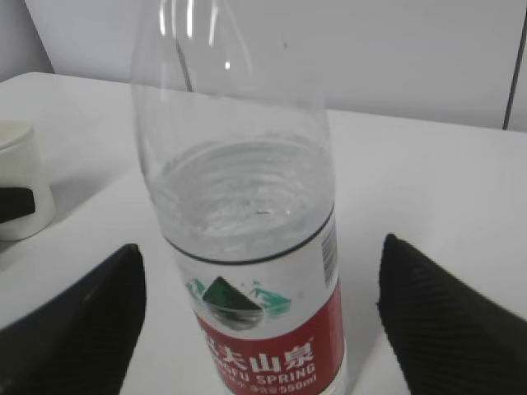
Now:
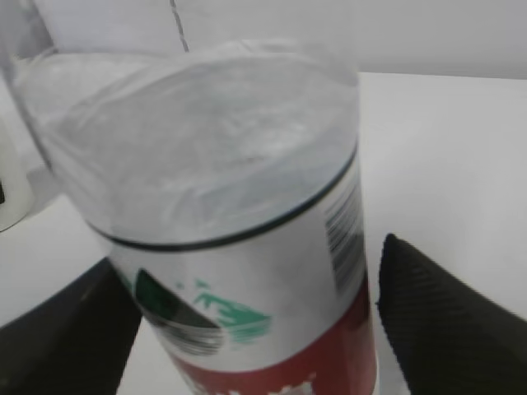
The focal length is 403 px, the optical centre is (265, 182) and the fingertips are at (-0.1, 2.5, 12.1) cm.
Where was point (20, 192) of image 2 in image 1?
[45, 203]
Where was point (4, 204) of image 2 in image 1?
[34, 214]
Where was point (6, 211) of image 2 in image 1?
[34, 219]
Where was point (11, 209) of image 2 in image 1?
[38, 218]
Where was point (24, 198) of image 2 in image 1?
[48, 208]
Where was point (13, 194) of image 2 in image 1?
[40, 204]
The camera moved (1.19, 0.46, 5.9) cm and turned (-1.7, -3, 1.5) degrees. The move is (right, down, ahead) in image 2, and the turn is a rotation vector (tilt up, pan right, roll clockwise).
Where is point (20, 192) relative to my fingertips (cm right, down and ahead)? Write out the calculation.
Same point in image 1: (45, 203)
Lens distortion: small
Corrected for the turn = (45, 203) rotated by (1.7, 3, -1.5) degrees = (72, 196)
Disparity in x = 72 − 20 = 52 px
Pixels from centre = 72 − 265 = -193 px
Depth = (focal length × move right − pixels from centre × move ahead) ÷ disparity = (403 × 1.19 − (-193) × 5.9) ÷ 52 = (479.57 − (-1138.7)) ÷ 52 = 1618.27 ÷ 52 = 31.1 cm
Right of the camera ≈ -18.7 cm
Down from the camera ≈ 0.8 cm
Offset = (right, down, depth) − fingertips = (-18.7, 0.8, 31.1) − (-0.1, 2.5, 12.1) = (-18.6, -1.7, 19.0) cm
Would closing now pinch that exact spot? no
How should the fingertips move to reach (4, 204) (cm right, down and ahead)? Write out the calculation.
Same point in image 1: (34, 214)
Lens distortion: small
Corrected for the turn = (34, 214) rotated by (1.7, 3, -1.5) degrees = (62, 207)
Disparity in x = 62 − 4 = 58 px
Pixels from centre = 62 − 265 = -203 px
Depth = (focal length × move right − pixels from centre × move ahead) ÷ disparity = (403 × 1.19 − (-203) × 5.9) ÷ 58 = (479.57 − (-1197.7)) ÷ 58 = 1677.27 ÷ 58 = 28.9 cm
Right of the camera ≈ -18.5 cm
Down from the camera ≈ 1.6 cm
Offset = (right, down, depth) − fingertips = (-18.5, 1.6, 28.9) − (-0.1, 2.5, 12.1) = (-18.4, -0.9, 16.8) cm
Would closing now pinch that exact spot? no
